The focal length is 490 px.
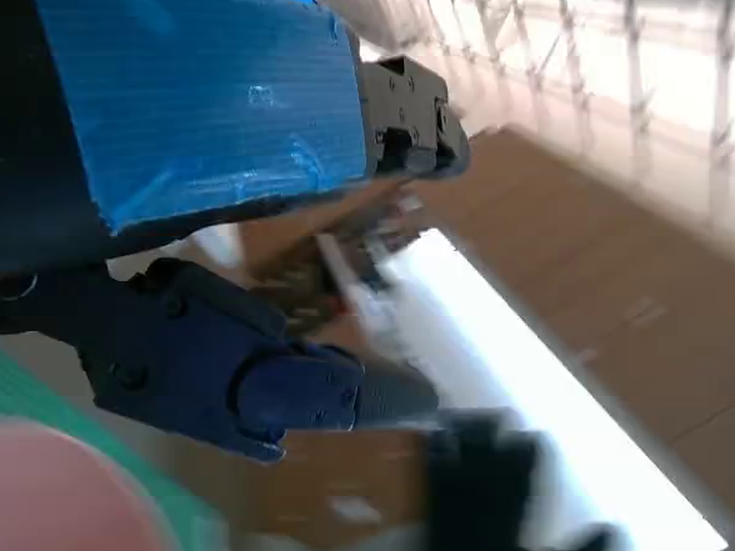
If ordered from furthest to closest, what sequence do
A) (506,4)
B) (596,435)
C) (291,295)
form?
1. (506,4)
2. (291,295)
3. (596,435)

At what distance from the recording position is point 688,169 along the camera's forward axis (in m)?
3.084

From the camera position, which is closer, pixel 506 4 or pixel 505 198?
pixel 505 198

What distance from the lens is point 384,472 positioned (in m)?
2.025

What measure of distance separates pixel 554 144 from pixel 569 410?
82.10 inches

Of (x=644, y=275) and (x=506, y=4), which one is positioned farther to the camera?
(x=506, y=4)

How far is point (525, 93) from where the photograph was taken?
428.0 cm

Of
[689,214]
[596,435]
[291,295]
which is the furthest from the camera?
[291,295]

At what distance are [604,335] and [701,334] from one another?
0.400 m

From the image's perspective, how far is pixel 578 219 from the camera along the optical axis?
115.04 inches

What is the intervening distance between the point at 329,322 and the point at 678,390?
1.760 m

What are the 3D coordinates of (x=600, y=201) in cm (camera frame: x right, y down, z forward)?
(142.0, -44.9, 295.1)

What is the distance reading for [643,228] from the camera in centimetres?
268.5

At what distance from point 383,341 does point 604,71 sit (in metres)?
2.560

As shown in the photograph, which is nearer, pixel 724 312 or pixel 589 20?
pixel 724 312

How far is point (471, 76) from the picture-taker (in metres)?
4.795

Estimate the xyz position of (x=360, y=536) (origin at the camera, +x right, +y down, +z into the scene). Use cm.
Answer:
(-2.6, 100.8, 187.3)

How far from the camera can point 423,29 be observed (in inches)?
207.31

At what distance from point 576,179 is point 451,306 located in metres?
1.199

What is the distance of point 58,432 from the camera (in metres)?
0.301

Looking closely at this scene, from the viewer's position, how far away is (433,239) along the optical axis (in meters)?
3.431

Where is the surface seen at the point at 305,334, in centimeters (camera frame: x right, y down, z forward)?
(-36.7, 35.0, 292.9)

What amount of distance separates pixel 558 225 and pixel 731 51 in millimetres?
1315
